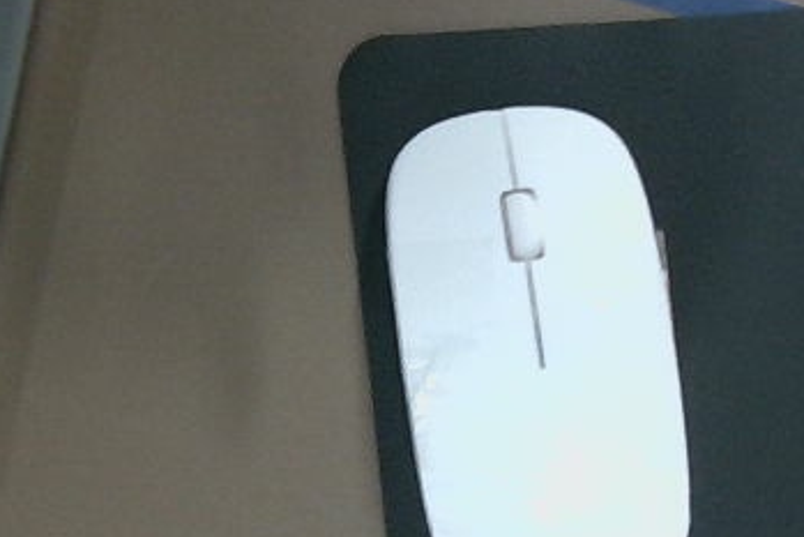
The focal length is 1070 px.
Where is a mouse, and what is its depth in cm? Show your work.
Location: (528, 273)
Edge pixels: (404, 379), (674, 346)
Apparent size = √((674 - 404)² + (379 - 346)²) = 272 px
Physical size ≈ 6.0 cm
Distance = focal length × physical size / apparent size = 1070 × 6.0 / 272 = 23.6 cm
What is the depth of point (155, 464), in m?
0.237
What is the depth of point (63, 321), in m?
0.235
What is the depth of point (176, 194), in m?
0.235
